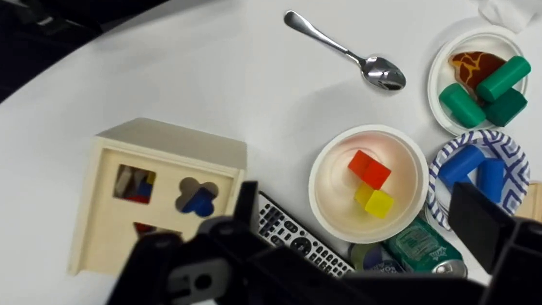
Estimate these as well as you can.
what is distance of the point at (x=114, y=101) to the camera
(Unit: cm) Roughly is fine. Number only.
45

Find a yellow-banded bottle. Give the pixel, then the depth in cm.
Not in the image.

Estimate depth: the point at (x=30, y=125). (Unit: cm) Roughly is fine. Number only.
45

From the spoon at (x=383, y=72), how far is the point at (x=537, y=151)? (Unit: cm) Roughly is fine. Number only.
27

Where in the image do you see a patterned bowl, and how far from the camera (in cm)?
(x=521, y=165), 46 centimeters

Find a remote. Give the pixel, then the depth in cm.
(x=308, y=242), 49 centimeters

